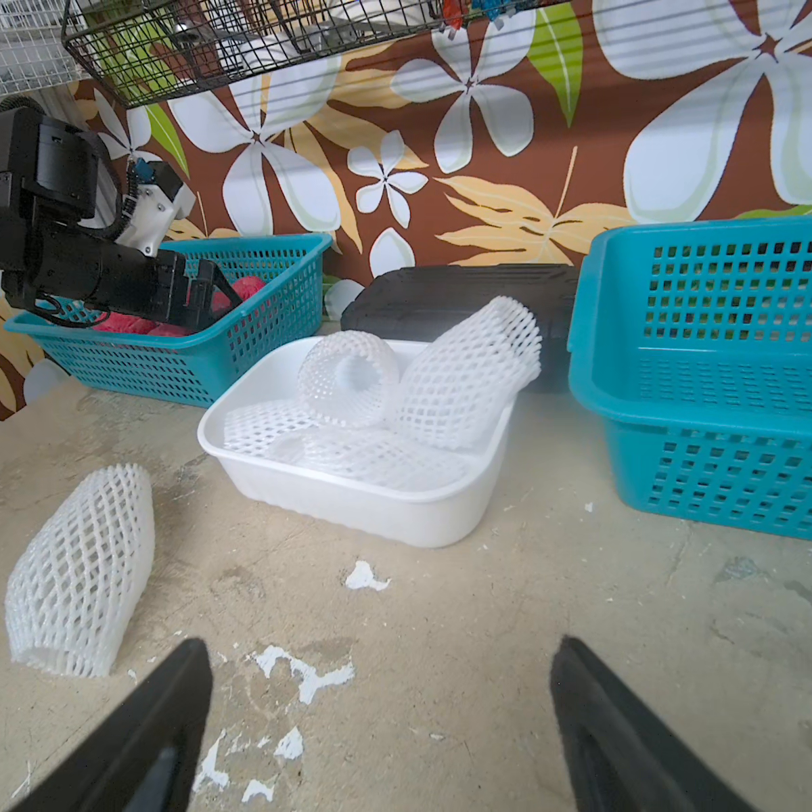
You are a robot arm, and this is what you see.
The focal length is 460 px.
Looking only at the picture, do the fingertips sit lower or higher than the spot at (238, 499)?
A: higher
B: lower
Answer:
B
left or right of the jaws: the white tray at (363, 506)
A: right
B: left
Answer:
B
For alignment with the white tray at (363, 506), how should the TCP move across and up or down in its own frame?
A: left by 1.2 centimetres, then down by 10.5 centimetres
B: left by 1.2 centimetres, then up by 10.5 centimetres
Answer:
A
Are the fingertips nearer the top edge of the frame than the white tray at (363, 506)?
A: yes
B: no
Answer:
B
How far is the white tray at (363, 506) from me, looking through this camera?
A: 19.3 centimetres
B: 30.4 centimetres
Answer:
B
